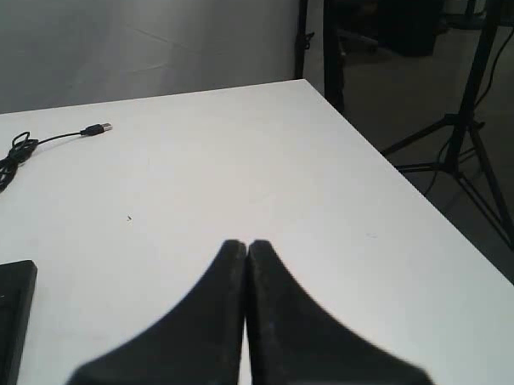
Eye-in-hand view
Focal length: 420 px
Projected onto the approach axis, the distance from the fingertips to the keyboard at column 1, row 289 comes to 17.1 cm.
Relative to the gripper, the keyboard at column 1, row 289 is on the left.
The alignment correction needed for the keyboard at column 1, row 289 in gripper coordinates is 18.1 cm left and 11.9 cm down.
